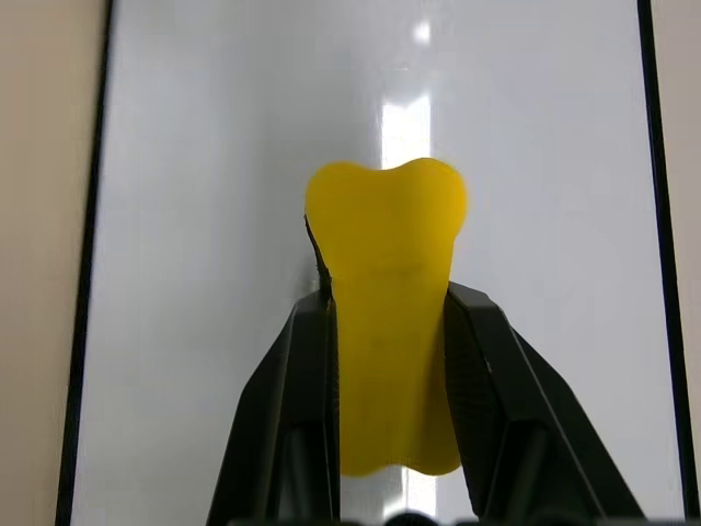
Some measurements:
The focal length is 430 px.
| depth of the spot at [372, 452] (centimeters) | 9.0 |
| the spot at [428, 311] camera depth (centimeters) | 8.9 |
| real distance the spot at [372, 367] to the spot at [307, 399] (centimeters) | 2.7 |
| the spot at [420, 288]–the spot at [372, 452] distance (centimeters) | 3.6 |
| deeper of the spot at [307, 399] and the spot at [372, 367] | spot at [372, 367] |
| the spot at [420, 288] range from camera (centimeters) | 8.9 |
